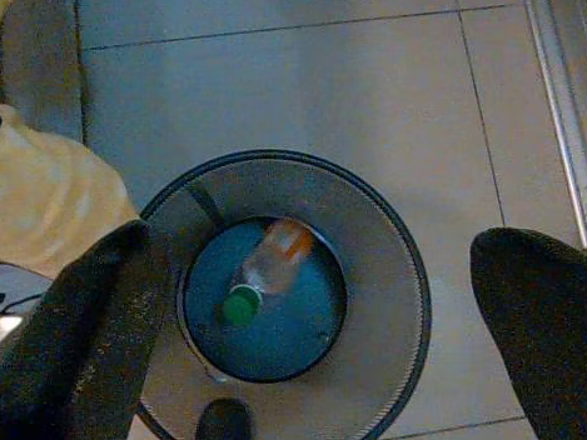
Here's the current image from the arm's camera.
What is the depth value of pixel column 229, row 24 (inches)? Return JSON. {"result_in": 27.9}
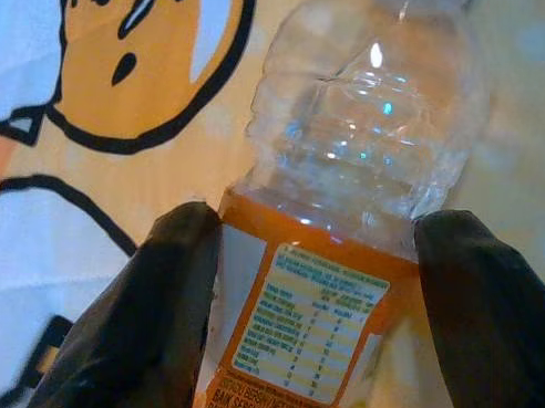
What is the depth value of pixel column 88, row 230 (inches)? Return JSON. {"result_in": 6.4}
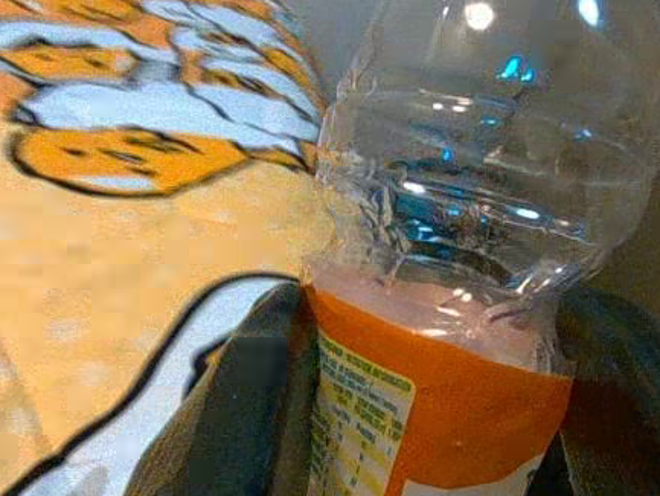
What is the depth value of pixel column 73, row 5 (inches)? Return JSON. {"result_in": 26.9}
